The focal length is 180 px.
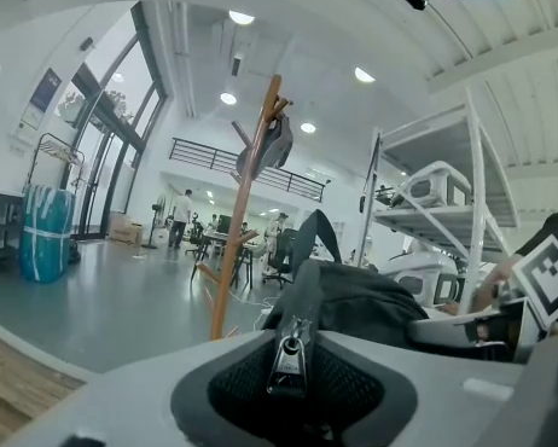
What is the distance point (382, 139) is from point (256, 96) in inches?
201.75

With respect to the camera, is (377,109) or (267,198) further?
(267,198)

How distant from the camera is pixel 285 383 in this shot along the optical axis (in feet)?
0.24

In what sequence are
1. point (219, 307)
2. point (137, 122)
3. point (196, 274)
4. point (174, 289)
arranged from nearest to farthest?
point (219, 307), point (174, 289), point (196, 274), point (137, 122)

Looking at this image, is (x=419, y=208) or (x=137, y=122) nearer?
(x=419, y=208)

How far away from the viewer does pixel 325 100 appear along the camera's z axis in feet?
14.49

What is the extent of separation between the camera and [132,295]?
1.63 meters

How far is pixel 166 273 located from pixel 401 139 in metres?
3.31

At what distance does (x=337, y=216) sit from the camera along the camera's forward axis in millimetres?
5655

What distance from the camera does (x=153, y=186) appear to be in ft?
15.98

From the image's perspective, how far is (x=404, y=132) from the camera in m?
0.86

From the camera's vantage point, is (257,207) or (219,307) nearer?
(219,307)

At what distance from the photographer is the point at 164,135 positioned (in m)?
4.97

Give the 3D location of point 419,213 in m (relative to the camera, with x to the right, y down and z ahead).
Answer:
(0.611, -0.058, 0.675)

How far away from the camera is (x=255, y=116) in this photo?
5696mm

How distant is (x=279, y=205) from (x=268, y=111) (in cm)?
579.8

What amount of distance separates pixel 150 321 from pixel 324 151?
679.1 centimetres

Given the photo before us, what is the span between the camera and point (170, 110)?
4.80 m

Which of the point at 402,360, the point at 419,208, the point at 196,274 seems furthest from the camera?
the point at 196,274

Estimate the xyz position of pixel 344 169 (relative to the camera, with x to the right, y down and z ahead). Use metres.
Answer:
(2.461, -2.073, 6.594)

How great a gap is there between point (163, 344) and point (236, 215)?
4.210 feet

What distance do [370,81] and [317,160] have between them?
10.931 feet

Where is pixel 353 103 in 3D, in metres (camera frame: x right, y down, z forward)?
(1.889, -3.206, 4.192)
